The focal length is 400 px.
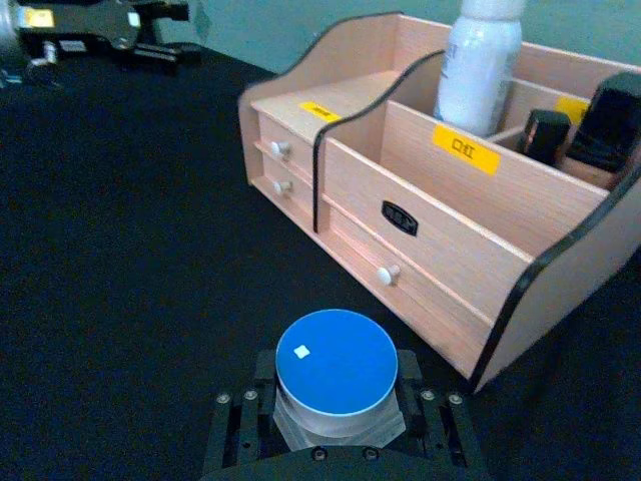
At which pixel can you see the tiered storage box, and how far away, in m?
(440, 214), 0.212 m

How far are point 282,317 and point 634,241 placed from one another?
24.8cm

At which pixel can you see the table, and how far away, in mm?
[120,252], 322 mm

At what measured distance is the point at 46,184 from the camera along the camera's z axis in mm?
399

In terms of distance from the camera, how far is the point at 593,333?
0.254 metres

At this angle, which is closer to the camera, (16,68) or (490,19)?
(490,19)

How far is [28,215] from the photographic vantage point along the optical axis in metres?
0.359

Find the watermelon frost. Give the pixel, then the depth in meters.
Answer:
[337, 364], 0.148 meters

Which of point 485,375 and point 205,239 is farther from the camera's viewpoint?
point 205,239

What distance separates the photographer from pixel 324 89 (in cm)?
37.3

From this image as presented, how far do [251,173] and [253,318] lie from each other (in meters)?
0.171

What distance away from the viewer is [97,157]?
442 millimetres

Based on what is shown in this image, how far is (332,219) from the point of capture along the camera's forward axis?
32.2 cm

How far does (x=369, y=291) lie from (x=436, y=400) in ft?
0.503

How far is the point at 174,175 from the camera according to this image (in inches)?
16.34

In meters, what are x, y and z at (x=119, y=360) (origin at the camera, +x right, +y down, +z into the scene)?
(-0.124, 0.074, 0.244)

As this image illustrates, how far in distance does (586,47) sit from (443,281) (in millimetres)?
285

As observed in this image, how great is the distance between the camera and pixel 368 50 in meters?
0.393

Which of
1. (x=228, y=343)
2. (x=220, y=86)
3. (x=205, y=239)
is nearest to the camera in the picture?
(x=228, y=343)

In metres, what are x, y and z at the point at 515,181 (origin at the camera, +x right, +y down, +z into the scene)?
(0.116, -0.035, 0.230)
